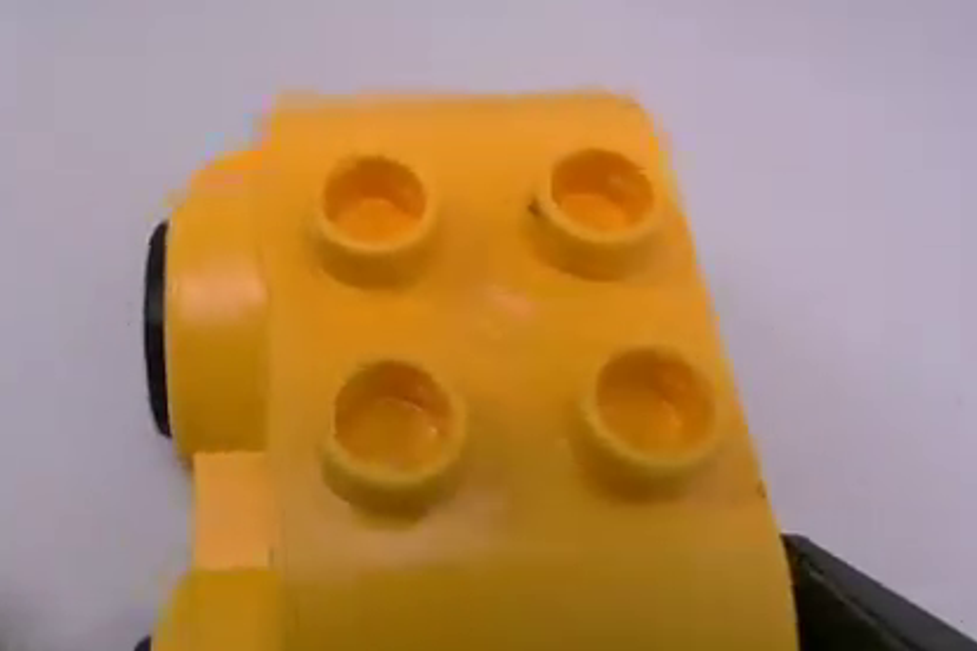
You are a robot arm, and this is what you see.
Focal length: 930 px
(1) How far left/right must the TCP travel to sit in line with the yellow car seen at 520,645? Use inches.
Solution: 0.4 inches to the right.
